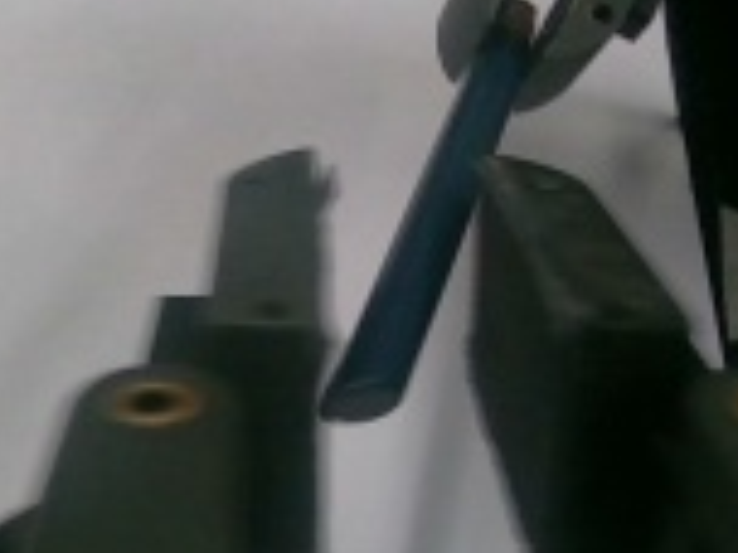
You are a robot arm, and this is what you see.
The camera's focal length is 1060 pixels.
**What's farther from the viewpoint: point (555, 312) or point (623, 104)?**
Point (623, 104)

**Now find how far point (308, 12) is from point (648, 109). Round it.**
12 cm

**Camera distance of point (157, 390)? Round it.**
8 cm

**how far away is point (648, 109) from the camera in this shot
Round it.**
38 cm

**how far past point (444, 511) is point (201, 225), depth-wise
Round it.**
4 cm

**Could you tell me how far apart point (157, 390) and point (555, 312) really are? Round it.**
3 cm

